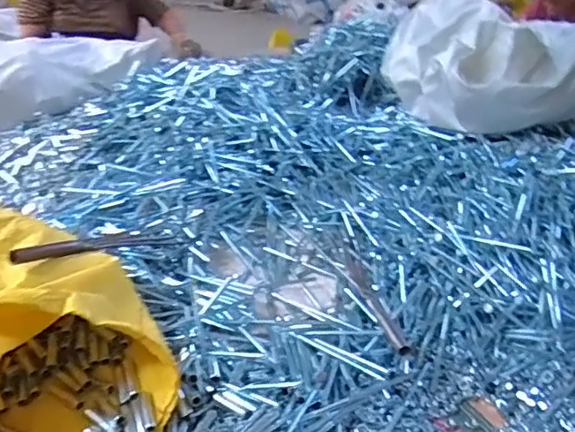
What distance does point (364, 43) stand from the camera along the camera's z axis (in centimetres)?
145.8

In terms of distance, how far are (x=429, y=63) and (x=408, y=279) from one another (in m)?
0.48

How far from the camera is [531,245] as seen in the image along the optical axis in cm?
75.6

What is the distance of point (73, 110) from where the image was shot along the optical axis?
121.5 cm

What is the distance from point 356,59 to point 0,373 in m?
1.14

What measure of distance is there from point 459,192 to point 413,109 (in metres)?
0.23

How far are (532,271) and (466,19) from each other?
1.865 feet

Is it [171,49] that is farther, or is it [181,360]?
[171,49]

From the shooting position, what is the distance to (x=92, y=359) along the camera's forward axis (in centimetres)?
59.7

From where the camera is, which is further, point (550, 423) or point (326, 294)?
point (326, 294)

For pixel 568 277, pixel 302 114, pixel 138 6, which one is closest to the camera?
pixel 568 277

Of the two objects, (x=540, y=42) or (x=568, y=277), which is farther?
(x=540, y=42)

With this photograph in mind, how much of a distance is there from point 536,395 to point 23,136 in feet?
3.53

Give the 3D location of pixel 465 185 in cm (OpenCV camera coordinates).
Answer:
(33.3, -5.6, 97.8)

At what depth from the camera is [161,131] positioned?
3.648 feet

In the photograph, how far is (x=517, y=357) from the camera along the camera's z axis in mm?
623

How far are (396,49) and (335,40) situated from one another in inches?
14.67

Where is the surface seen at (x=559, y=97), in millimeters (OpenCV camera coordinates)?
(511, -222, 972)

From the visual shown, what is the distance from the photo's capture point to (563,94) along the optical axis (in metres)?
0.96

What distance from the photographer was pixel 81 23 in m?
1.90

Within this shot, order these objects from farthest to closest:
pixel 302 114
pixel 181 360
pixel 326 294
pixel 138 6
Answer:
pixel 138 6 > pixel 302 114 > pixel 326 294 > pixel 181 360

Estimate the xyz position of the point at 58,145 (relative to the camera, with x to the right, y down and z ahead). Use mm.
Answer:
(-442, -135, 1103)

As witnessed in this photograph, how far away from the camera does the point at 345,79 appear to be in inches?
56.46
